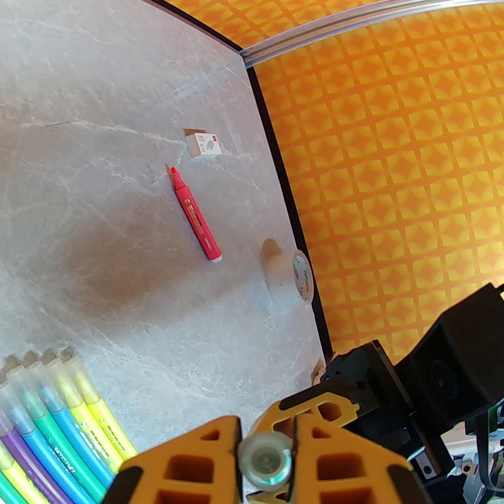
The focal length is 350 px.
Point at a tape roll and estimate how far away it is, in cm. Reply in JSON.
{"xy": [289, 269], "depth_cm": 52.9}
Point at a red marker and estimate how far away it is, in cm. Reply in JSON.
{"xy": [194, 216], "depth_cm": 38.6}
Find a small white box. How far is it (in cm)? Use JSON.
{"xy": [203, 144], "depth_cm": 42.7}
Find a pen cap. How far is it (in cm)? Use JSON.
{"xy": [8, 400], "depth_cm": 16.0}
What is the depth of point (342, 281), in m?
0.754
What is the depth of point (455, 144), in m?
0.598
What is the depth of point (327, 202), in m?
0.733
